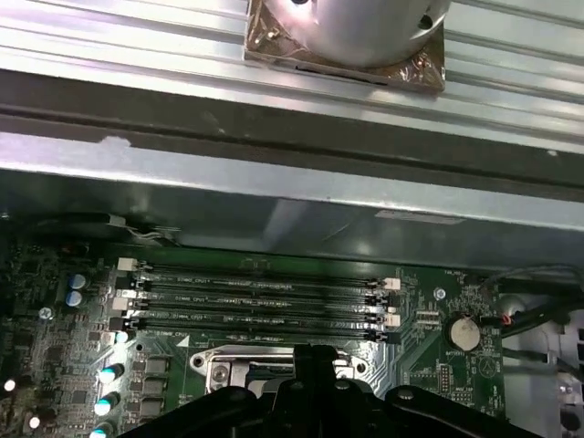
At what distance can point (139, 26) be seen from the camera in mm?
259

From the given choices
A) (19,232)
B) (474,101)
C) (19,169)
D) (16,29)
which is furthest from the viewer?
(474,101)

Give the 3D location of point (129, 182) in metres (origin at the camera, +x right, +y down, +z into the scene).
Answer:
(-0.031, -0.008, 0.069)

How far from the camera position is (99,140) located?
0.067 meters

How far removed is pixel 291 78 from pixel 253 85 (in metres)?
0.030

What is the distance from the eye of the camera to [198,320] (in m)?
0.203

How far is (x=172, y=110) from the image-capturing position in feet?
0.226

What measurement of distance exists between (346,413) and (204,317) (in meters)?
0.125

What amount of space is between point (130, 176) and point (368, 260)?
6.94 inches

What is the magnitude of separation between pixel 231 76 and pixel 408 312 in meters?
0.205

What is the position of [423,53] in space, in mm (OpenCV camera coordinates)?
(105, -133, 283)

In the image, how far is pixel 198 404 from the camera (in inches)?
3.78

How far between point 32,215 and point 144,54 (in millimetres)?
156

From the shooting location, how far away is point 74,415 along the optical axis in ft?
0.605

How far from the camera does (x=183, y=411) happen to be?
9.3cm

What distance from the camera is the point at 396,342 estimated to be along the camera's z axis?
0.204 metres

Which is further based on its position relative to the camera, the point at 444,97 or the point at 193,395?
the point at 444,97

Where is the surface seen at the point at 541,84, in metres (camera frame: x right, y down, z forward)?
(0.218, -0.120, 0.310)

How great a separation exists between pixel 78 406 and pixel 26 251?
88mm

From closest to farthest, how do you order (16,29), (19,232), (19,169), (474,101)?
(19,169) < (19,232) < (16,29) < (474,101)

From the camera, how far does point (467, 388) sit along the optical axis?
222 millimetres

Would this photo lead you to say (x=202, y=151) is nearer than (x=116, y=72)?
Yes
